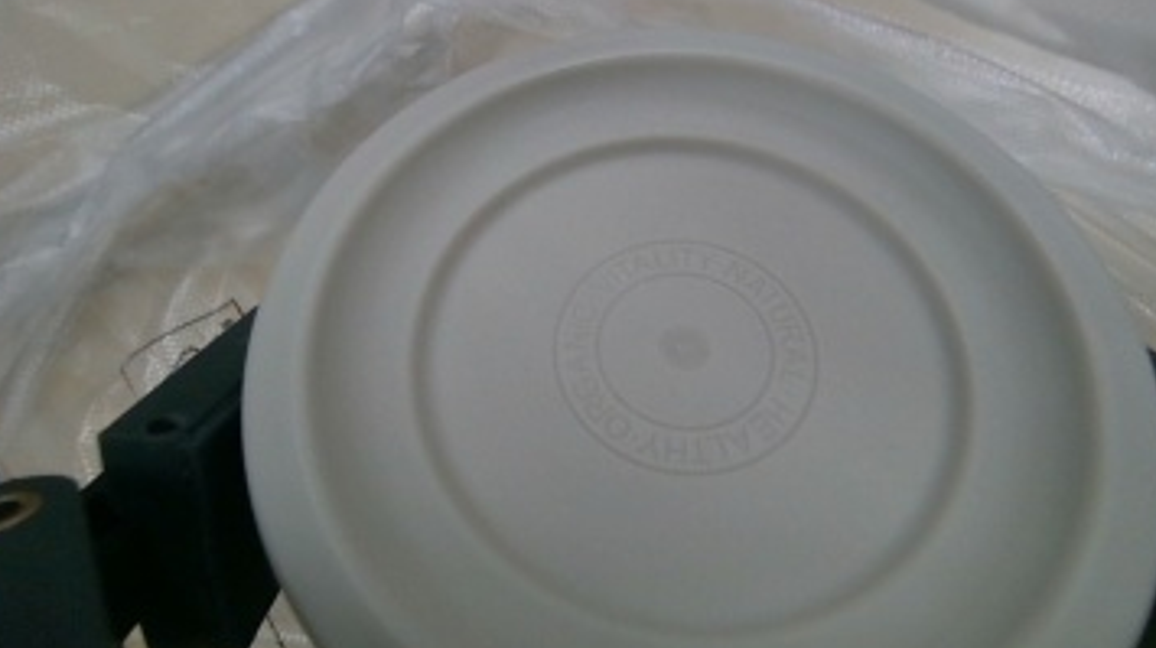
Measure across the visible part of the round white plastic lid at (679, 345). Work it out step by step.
Real span ≈ 8.4 cm
Opposite edges: (252, 345), (1141, 345)
Span in pixels = 1141 − 252 = 889 px
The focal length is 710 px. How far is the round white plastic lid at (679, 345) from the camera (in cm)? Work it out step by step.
Distance from the camera = focal length × real span / span in pixels = 710 × 8.4 / 889 = 6.7 cm
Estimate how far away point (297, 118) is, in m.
0.17
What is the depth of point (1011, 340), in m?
0.07
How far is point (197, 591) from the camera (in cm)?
6.5
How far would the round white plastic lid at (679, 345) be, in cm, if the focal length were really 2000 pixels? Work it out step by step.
Distance from the camera = focal length × real span / span in pixels = 2000 × 8.4 / 889 = 18.9 cm
